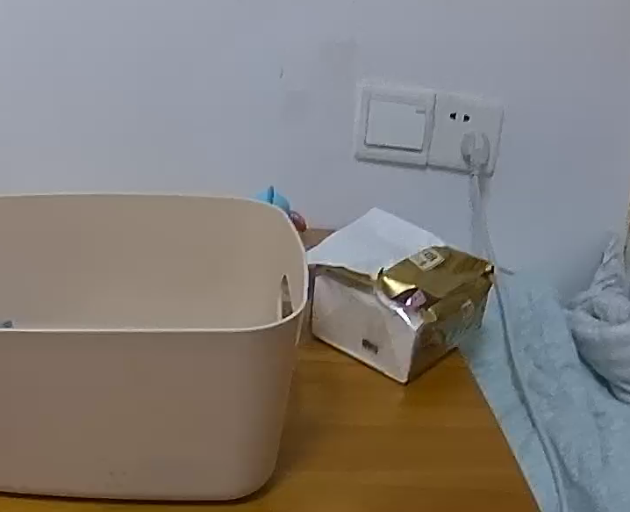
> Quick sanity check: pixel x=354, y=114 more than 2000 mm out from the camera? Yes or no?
no
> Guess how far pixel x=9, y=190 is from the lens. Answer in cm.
I'd estimate 71.5 cm.
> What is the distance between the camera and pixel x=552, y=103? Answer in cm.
76.3 cm, roughly.
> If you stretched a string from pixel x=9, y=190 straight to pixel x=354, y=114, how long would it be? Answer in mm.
About 412 mm.
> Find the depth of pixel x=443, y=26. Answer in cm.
Looks like 71.5 cm.
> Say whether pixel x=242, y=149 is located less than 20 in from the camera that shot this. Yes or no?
no
